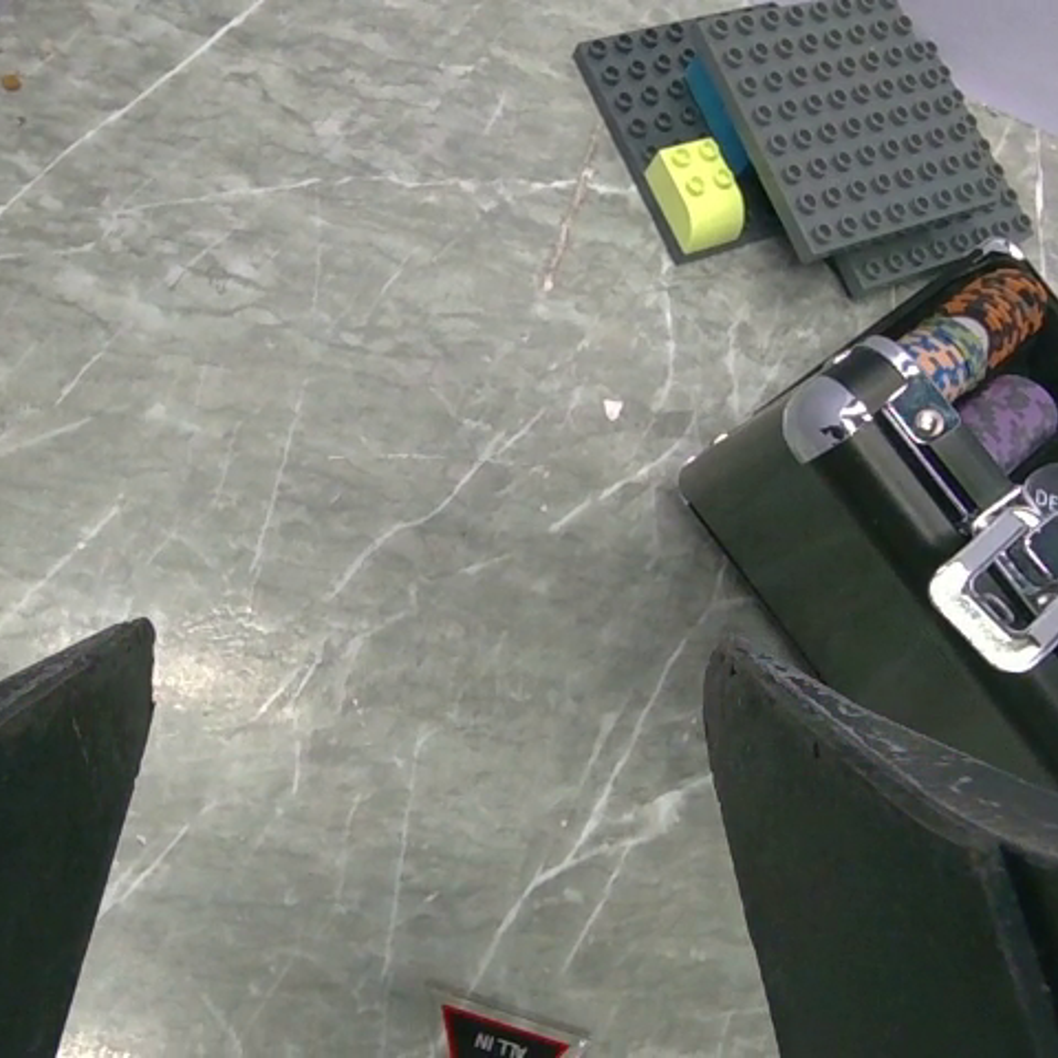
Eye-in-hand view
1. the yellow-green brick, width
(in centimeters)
3.7
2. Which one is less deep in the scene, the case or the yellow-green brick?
case
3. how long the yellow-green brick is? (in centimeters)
5.2
